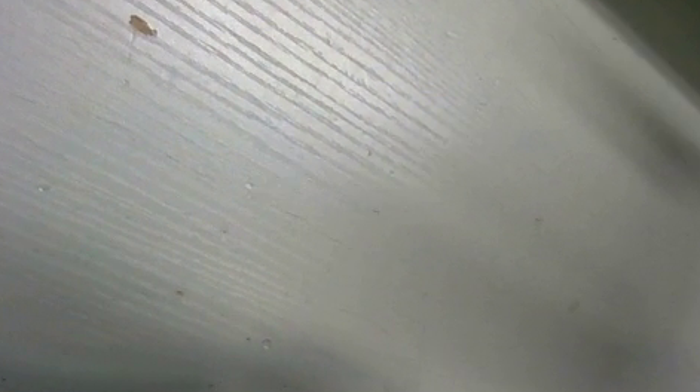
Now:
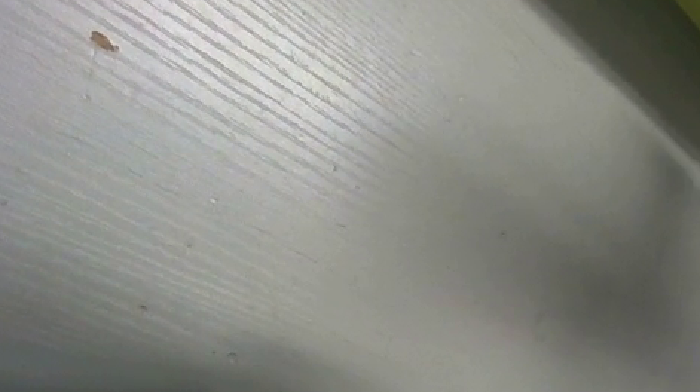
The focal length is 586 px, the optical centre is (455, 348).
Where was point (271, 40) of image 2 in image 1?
[307, 23]
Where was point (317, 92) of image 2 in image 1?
[352, 76]
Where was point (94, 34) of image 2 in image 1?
[133, 18]
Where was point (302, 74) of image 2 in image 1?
[337, 57]
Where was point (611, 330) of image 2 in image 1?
[647, 319]
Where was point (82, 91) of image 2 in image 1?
[121, 76]
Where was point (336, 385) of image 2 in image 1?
[369, 372]
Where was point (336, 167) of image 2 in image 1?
[371, 151]
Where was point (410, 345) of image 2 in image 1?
[444, 333]
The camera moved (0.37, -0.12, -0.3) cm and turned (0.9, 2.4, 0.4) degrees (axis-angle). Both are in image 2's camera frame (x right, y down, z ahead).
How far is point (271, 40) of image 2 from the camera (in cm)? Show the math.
Same point in image 1: (307, 23)
Lens distortion: small
Corrected for the turn = (307, 23) rotated by (-0.9, -2.4, -0.4) degrees = (280, 32)
Shift in x = 280 - 271 = 9 px, too small to triangulate
Depth by eye ≈ 19.0 cm
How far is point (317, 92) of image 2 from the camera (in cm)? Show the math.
Same point in image 1: (352, 76)
Lens distortion: small
Corrected for the turn = (352, 76) rotated by (-0.9, -2.4, -0.4) degrees = (325, 86)
Shift in x = 325 - 317 = 8 px, too small to triangulate
Depth by eye ≈ 20.2 cm
